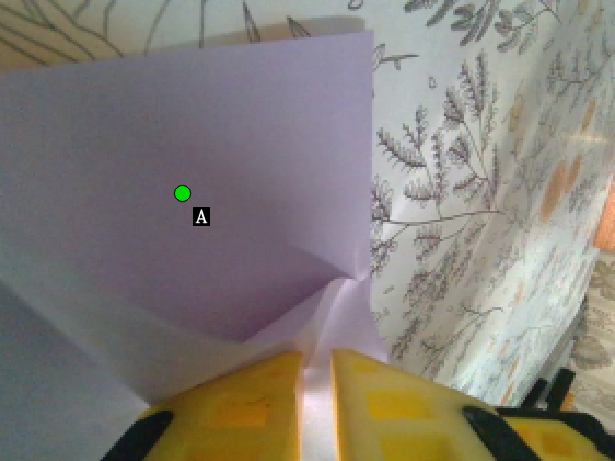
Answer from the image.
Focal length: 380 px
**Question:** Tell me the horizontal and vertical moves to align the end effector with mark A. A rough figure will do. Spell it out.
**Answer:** Left two centimetres; up five centimetres

